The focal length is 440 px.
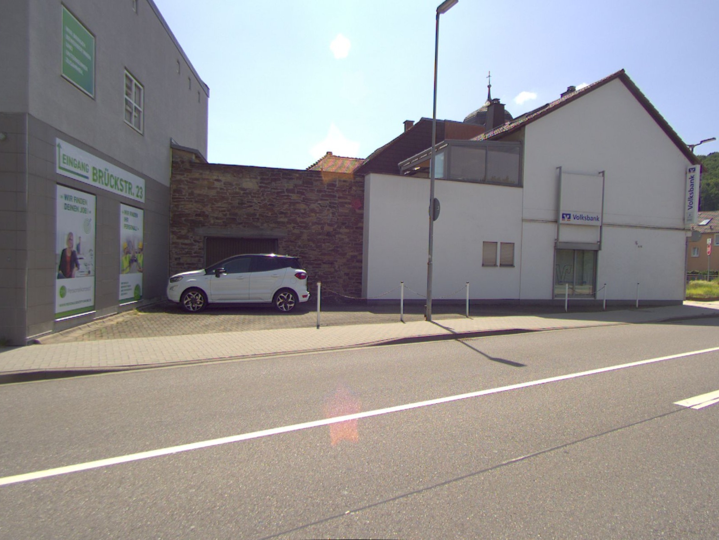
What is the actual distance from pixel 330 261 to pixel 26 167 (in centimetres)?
982

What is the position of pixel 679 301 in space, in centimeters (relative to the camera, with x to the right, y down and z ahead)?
(1460, 137, 2029)

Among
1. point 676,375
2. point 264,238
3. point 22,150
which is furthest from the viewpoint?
point 264,238

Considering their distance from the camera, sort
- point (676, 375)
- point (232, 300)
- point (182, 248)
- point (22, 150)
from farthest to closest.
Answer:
point (182, 248)
point (232, 300)
point (22, 150)
point (676, 375)

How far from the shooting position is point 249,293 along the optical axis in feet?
41.1

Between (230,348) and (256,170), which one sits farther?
(256,170)

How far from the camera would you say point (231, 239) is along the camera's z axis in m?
15.3

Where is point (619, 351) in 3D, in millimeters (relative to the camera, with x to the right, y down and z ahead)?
(4810, 1453, 8215)

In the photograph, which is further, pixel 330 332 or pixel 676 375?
pixel 330 332

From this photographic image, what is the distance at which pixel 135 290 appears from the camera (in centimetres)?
1214

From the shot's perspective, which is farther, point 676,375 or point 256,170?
point 256,170

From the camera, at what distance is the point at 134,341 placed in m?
7.65

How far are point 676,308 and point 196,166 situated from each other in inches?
724

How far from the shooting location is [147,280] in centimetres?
1295

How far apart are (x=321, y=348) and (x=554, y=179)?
1431cm

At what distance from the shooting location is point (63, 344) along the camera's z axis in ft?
23.8

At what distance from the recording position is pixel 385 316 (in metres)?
11.9

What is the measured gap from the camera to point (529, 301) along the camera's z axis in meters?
18.0

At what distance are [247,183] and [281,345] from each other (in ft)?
28.5

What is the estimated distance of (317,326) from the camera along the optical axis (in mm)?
10041

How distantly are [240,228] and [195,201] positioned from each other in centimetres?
166

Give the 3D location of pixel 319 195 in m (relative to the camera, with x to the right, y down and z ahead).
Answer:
(-1.44, -2.56, 15.77)

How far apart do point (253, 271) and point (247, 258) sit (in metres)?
0.40
